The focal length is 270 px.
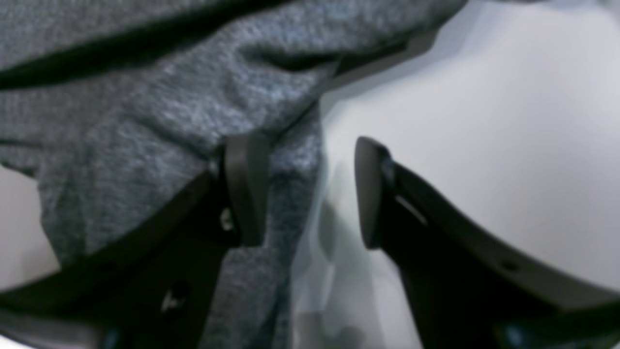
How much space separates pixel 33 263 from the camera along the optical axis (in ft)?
0.495

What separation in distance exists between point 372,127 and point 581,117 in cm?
8.5

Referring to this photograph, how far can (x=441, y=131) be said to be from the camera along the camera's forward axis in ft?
0.378

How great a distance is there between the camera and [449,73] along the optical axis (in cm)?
11.6

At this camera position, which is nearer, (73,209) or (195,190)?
(195,190)

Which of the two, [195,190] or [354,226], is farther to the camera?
[354,226]

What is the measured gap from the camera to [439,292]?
0.066 m

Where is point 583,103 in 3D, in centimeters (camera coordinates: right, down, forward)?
(11.3, -3.0, 10.9)

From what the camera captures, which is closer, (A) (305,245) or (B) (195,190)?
(B) (195,190)

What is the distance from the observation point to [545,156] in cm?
11.0

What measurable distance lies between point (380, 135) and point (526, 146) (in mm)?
60

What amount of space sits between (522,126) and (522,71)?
0.077 feet

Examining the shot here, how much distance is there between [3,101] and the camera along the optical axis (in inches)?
5.67

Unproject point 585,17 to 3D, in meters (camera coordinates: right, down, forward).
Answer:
(0.116, -0.067, 0.110)

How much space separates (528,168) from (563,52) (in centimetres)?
5.1

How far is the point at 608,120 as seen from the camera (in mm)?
107

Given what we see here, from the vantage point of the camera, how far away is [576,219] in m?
0.108

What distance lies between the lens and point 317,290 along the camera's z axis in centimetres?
12.0

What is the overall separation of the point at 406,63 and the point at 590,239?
10.5cm

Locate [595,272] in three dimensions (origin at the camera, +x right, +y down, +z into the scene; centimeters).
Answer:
(11.6, 4.0, 10.6)

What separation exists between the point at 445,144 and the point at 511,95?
0.112 feet
